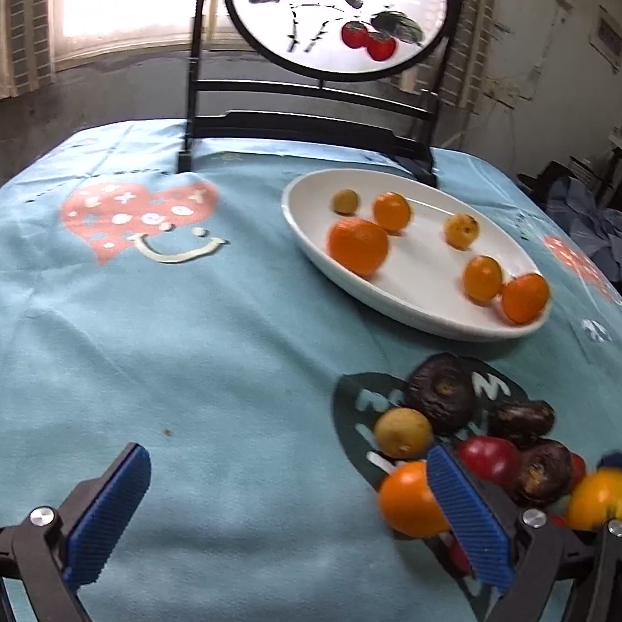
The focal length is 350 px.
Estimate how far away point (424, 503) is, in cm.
12.8
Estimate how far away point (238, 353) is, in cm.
19.8
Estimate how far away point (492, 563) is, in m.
0.06
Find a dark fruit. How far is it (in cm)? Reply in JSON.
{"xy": [438, 387], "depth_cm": 18.0}
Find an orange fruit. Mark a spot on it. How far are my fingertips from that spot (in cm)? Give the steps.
Where the fingertips would meet: at (286, 436), depth ≈ 13.1 cm
Orange fruit: at (357, 243), depth ≈ 22.8 cm
Forward = object depth − fingertip depth = 22.8 − 13.1 = 9.7 cm
Right of the fingertips ≈ 4.9 cm
Down from the fingertips ≈ -10.6 cm
Distance = √(forward² + right² + down²) = √(9.7² + 4.9² + (-10.6)²) = 15.2 cm
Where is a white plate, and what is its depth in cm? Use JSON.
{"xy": [416, 288], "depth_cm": 25.7}
